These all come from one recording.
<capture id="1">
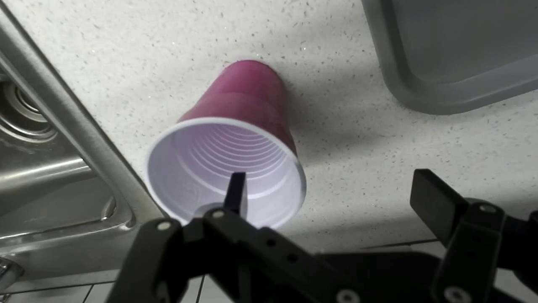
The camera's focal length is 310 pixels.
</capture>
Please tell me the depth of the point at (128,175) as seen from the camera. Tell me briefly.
Roughly 0.343 meters from the viewpoint.
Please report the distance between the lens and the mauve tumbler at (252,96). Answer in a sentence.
I'd say 0.181 meters.
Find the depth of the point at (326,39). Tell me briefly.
About 0.239 meters.
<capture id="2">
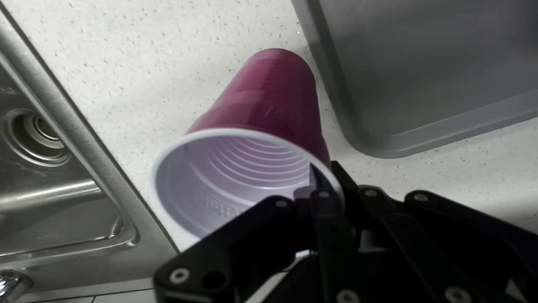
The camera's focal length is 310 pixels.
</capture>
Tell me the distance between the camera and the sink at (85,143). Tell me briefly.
Depth: 0.358 meters.
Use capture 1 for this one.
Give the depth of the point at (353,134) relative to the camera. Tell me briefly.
Estimated at 0.293 meters.
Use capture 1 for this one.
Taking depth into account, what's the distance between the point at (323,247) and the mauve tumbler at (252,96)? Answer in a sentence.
That's roughly 0.285 meters.
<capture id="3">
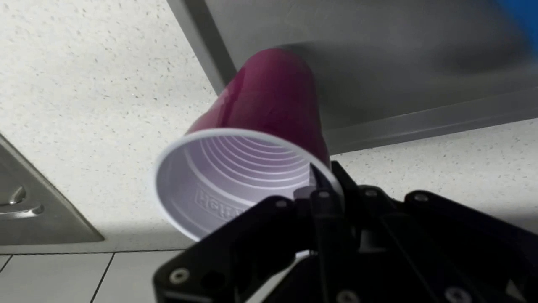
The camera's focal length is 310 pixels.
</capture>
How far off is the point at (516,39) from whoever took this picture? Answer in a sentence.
Its depth is about 0.230 meters.
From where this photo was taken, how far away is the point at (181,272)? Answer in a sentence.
The point at (181,272) sits about 0.086 meters away.
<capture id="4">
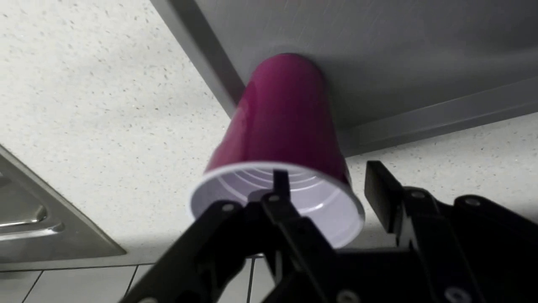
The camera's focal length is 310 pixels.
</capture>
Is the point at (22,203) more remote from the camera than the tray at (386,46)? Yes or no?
yes
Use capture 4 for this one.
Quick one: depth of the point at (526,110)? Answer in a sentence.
I'd estimate 0.226 meters.
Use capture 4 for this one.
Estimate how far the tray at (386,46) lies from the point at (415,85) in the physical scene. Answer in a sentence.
I'd say 0.043 meters.
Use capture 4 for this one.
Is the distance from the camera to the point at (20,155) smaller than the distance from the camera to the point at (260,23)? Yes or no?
no
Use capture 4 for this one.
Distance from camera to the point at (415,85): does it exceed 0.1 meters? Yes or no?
yes
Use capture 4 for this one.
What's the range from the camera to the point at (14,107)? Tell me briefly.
0.288 meters or so.
